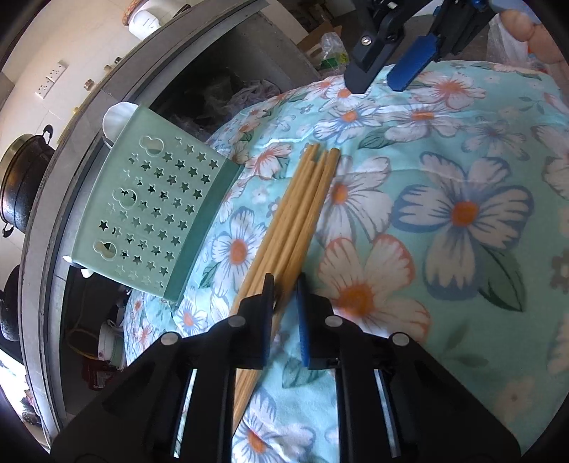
Distance of pixel <285, 61> relative to the chopsticks at pixel <302, 210>? ~61.7 cm
Which is nearer in depth, pixel <256, 234> or pixel <437, 250>? pixel <437, 250>
How far off is the chopsticks at pixel <302, 210> from whoever took this picture? ~13.6 cm
Estimate the distance from the camera to pixel <388, 57>. ~7.9 cm
Would you say pixel <421, 85> or pixel <179, 248> is farther from the camera? pixel <179, 248>
i need the depth for pixel <285, 61> ~51.8 cm
Give me the range from the camera to pixel <207, 285>. ~17.1 cm
